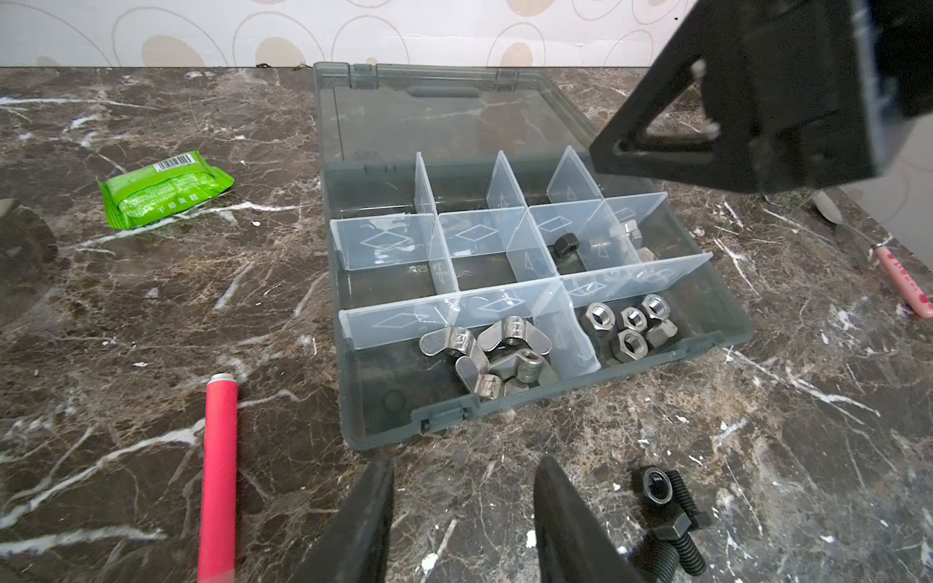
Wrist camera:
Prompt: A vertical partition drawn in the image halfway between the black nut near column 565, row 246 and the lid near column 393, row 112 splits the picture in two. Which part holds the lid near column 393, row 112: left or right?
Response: left

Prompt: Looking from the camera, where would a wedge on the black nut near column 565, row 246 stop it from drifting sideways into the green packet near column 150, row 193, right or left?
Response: left

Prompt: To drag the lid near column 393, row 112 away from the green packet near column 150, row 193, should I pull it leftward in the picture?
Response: no

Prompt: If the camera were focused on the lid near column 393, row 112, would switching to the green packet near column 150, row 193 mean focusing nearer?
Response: yes

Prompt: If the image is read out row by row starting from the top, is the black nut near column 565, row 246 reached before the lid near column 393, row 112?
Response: no

